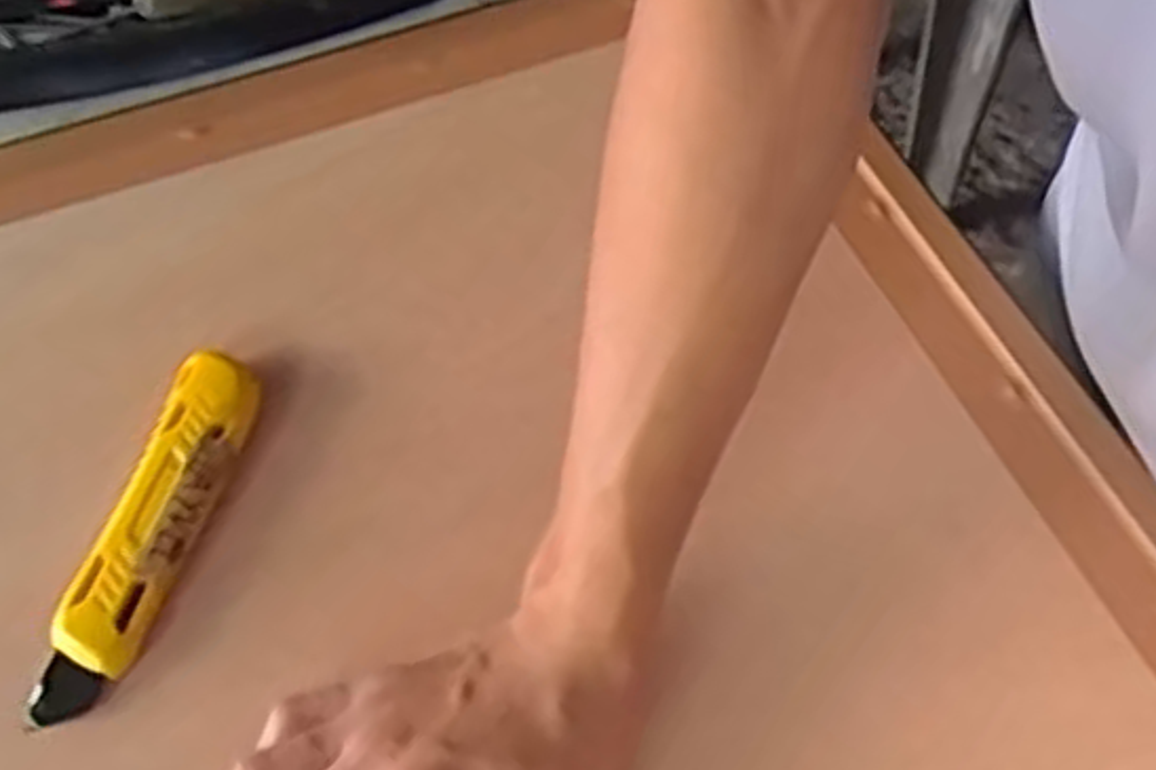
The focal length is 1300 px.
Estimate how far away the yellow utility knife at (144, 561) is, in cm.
47.6
